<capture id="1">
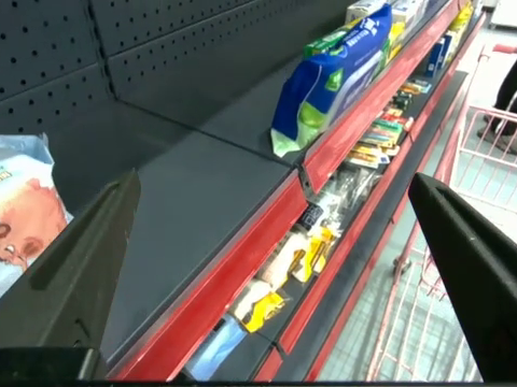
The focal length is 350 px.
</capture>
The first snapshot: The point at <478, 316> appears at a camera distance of 9.4 centimetres.
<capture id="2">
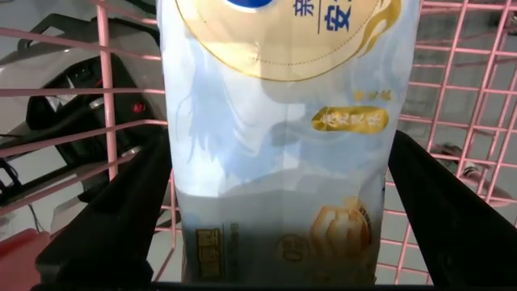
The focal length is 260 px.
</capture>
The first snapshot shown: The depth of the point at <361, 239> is 129.7 centimetres.
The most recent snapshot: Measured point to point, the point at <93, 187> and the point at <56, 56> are 35.1 centimetres apart.
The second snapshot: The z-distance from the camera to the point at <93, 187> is 75.4 centimetres.
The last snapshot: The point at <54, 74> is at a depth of 62.9 centimetres.
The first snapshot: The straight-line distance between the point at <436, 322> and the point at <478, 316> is 131.3 centimetres.
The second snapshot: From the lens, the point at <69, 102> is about 66.0 centimetres away.
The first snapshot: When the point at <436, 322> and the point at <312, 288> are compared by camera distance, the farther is the point at <436, 322>.
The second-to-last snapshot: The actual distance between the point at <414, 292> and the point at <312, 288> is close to 71.1 centimetres.
